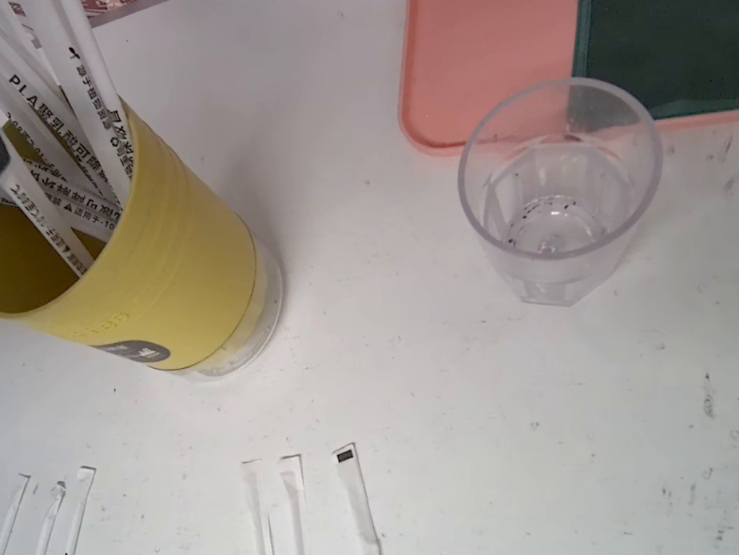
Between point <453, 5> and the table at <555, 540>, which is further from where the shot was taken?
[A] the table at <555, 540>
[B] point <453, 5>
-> B
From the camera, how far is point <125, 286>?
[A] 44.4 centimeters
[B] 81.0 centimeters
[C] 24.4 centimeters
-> C
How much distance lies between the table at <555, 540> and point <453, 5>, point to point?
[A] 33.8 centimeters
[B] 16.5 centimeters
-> A
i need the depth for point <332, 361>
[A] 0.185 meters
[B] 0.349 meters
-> B
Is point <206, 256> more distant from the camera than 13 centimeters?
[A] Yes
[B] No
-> A
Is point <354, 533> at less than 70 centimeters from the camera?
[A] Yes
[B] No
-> A
